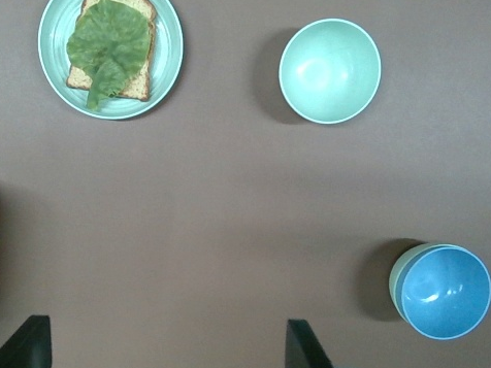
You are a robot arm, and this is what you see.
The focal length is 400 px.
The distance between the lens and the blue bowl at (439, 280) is 60.9 cm.
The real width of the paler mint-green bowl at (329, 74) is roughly 13.2 cm.
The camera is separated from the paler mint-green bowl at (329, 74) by 56.6 cm.
